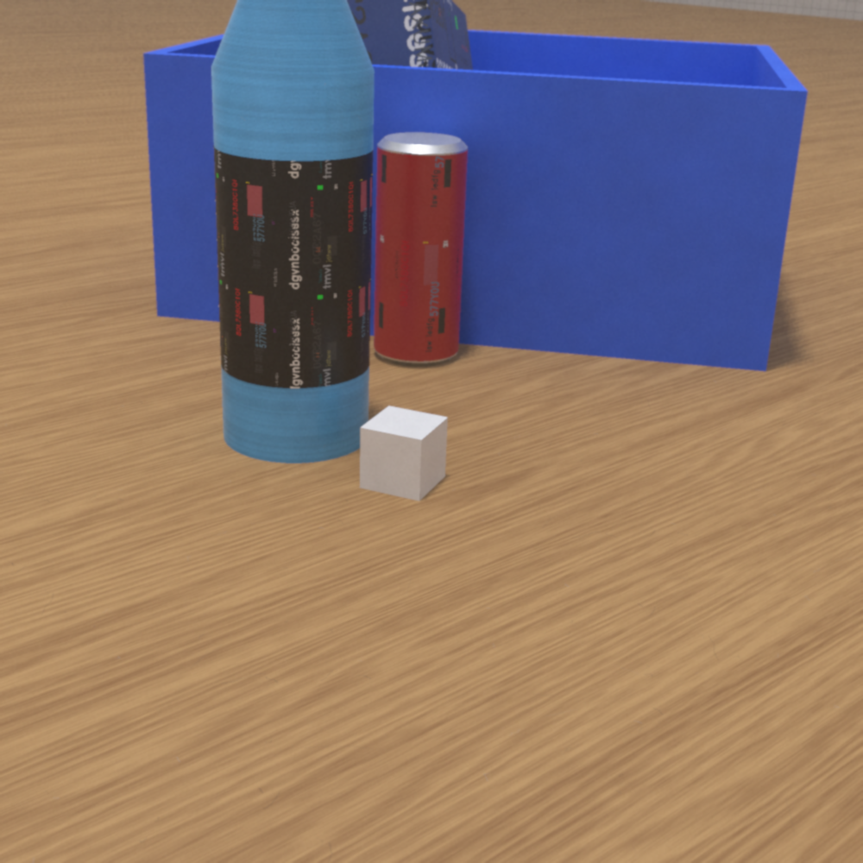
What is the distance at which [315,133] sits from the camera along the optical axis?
55.2cm

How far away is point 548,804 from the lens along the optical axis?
38.2 cm

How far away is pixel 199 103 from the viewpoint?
765 millimetres

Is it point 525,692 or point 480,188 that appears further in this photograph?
point 480,188

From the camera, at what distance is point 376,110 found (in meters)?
0.747

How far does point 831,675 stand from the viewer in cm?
45.4

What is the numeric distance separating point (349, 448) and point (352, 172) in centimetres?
14.0

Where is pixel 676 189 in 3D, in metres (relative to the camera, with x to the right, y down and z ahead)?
(0.146, -0.145, 0.733)

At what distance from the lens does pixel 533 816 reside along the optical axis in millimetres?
376

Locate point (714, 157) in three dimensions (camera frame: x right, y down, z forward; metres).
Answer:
(0.167, -0.162, 0.722)

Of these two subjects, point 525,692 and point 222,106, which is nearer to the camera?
point 525,692

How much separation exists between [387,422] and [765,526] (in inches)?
7.18

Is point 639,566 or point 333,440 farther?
point 333,440

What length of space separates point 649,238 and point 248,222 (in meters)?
0.282

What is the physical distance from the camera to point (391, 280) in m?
0.730

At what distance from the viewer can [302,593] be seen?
49.5 cm

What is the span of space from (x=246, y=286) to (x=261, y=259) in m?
0.017
